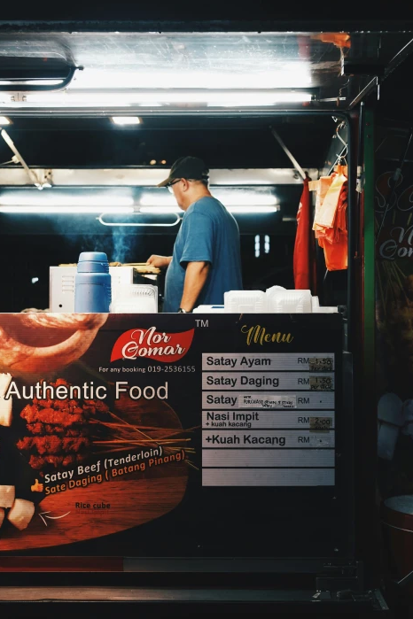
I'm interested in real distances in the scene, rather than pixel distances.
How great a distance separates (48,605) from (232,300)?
58.8 inches

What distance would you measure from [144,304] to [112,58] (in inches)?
42.8

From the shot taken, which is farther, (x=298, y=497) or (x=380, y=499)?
(x=380, y=499)

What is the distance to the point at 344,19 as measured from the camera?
2122 millimetres

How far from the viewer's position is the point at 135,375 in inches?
94.3

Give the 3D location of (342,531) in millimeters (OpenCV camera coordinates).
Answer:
(590, 964, 2411)

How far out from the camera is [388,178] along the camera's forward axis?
3425 millimetres

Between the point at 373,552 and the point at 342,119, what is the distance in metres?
2.19

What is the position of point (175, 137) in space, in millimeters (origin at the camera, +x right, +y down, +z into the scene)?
(-316, -1777, 5683)

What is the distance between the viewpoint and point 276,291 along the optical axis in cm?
253

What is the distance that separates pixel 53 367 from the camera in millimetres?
2382

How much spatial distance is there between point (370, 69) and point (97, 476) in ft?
7.06

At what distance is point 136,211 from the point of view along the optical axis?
218 inches

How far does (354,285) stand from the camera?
2817 mm

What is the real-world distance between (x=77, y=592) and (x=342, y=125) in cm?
289

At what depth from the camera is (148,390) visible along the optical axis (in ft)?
7.87

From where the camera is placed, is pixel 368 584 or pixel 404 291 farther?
pixel 404 291

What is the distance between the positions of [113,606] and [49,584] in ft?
1.04

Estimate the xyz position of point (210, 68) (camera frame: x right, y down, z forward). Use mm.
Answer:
(18, -1110, 2525)

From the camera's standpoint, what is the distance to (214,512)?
94.5 inches

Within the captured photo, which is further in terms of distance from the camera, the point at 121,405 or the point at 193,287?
the point at 193,287
